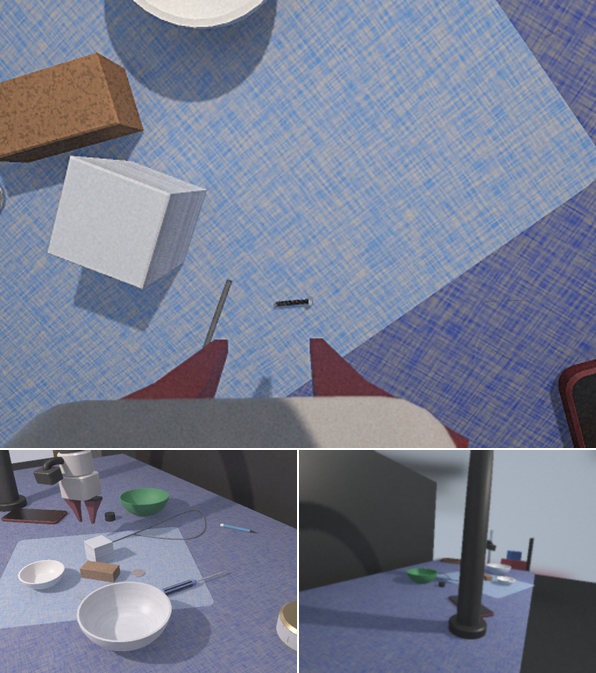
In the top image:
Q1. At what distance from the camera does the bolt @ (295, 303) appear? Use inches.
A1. 6.3 inches

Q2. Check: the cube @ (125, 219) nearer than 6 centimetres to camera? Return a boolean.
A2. false

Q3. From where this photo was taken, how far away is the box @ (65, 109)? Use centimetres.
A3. 13.4 centimetres

